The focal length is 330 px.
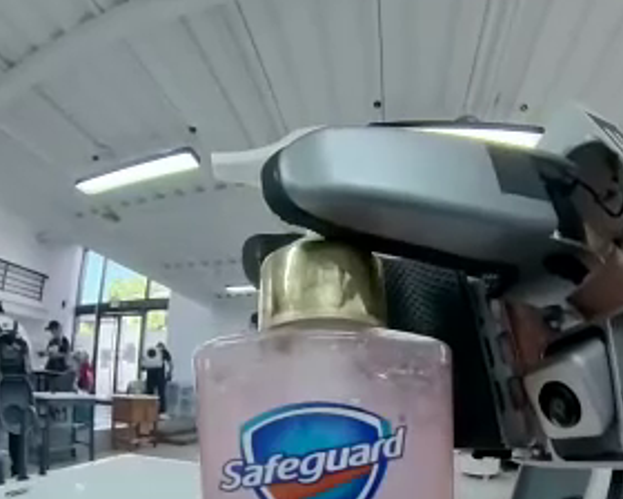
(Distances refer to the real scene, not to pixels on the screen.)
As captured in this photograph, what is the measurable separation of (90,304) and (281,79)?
23.471 ft

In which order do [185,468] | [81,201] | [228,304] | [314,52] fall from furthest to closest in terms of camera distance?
[228,304] → [81,201] → [314,52] → [185,468]

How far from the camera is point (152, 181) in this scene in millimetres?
3188

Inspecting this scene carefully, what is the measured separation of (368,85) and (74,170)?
103.79 inches

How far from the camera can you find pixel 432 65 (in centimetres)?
197.4

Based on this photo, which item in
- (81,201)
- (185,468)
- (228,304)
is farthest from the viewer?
(228,304)

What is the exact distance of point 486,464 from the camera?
2735 millimetres

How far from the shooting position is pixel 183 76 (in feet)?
7.003

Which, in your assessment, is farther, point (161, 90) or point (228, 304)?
point (228, 304)

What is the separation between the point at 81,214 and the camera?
3.671 m

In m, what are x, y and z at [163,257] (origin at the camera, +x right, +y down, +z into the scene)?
(-2.189, 0.043, 4.905)

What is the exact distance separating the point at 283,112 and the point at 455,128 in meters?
1.149

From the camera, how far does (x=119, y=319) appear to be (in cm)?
661.2

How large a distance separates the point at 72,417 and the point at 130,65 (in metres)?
3.694

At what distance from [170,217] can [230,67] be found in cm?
218.0

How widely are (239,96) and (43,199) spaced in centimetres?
258.6

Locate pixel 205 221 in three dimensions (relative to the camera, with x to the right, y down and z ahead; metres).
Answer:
(-1.210, -0.349, 3.931)

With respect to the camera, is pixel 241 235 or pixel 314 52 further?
pixel 241 235

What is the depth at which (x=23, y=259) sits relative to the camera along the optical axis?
733.9 centimetres

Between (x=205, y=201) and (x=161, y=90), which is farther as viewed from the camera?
(x=205, y=201)

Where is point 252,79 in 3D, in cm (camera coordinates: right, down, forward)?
(-37.0, -109.9, 217.4)

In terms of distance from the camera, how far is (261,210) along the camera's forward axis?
3724 millimetres

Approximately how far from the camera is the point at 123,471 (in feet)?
3.747
